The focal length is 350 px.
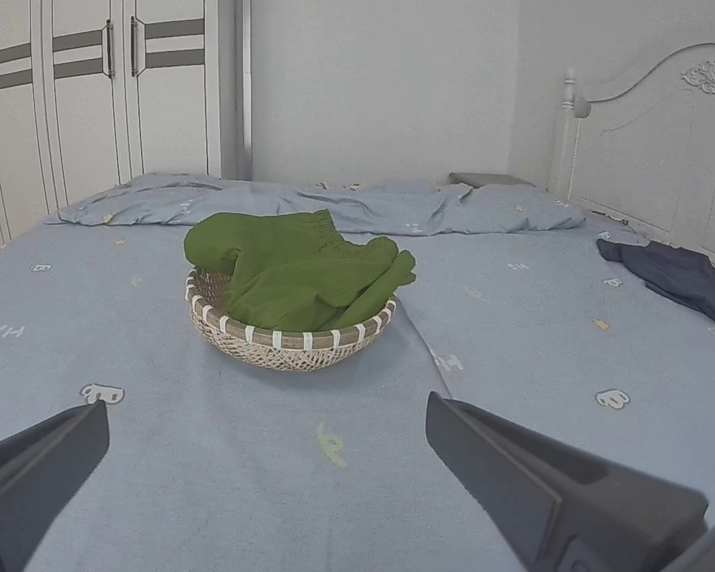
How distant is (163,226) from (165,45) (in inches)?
31.83

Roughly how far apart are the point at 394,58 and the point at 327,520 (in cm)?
198.3

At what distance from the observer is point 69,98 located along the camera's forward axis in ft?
3.234

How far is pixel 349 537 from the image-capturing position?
0.250 meters

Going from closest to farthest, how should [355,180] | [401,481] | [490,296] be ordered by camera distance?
1. [401,481]
2. [490,296]
3. [355,180]

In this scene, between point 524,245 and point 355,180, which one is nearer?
point 524,245

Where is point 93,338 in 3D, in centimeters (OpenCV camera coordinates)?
(-35.0, 8.4, 39.1)

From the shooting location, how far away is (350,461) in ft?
1.037

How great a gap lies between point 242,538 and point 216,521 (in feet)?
0.082

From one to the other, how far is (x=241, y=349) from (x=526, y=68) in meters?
2.146

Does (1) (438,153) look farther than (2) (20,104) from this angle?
Yes

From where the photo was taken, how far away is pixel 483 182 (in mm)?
1767

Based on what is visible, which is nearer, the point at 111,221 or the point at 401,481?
the point at 401,481

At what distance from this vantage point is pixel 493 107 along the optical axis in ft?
6.199

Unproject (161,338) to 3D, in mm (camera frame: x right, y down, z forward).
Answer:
(-256, 78, 423)

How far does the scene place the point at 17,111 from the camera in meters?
0.936

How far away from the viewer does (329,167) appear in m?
1.858

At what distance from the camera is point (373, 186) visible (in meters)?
1.132

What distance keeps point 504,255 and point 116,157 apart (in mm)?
1443

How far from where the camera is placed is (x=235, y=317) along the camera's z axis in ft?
1.189

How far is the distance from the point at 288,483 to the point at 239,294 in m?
0.198

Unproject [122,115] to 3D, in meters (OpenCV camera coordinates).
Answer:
(-0.918, -0.675, 1.081)

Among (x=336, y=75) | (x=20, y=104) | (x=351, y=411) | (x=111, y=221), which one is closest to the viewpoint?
(x=351, y=411)
